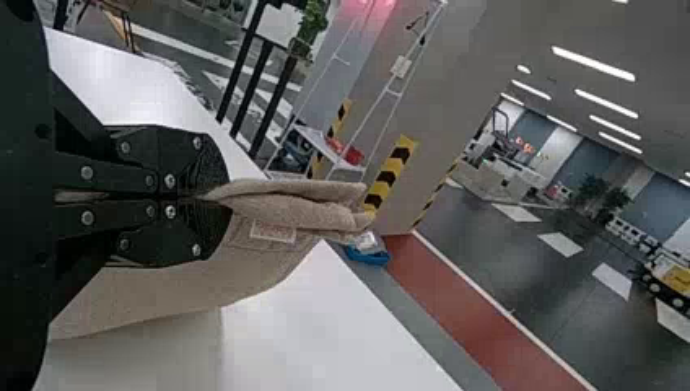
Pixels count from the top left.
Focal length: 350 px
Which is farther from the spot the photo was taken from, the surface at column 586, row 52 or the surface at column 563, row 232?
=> the surface at column 563, row 232
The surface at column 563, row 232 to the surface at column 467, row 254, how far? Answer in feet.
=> 17.3 feet
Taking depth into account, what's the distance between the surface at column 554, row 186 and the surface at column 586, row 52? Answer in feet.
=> 15.5 feet
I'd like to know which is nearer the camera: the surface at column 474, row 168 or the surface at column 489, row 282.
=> the surface at column 489, row 282
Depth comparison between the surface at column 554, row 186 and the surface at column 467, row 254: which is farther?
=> the surface at column 554, row 186
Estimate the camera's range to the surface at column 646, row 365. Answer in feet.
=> 10.3 feet
